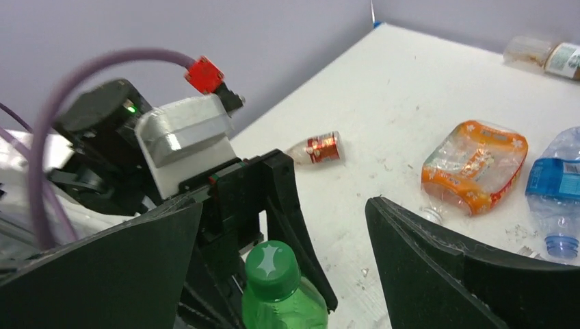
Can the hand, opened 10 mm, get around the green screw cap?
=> No.
